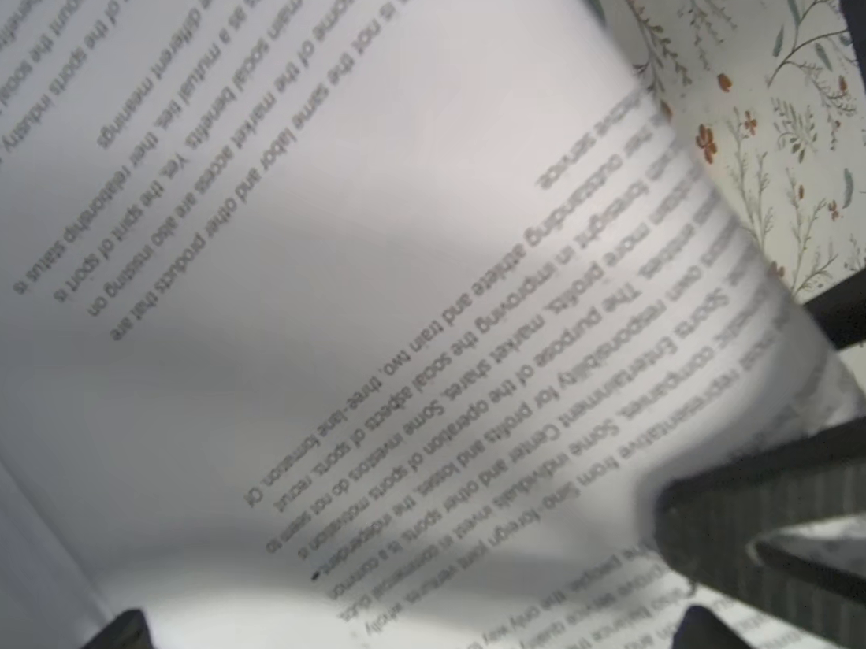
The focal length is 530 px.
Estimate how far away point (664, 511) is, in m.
0.099
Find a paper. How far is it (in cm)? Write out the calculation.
Position in the image: (314, 264)
Edges: (41, 512), (622, 64)
Size in the image = sqrt((622 - 41)^2 + (512 - 64)^2) = 734 px
Actual size ≈ 13.7 cm
Depth = focal length * actual size / size in the image = 530 * 13.7 / 734 = 9.9 cm
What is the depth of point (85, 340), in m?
0.103
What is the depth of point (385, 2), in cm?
8.5
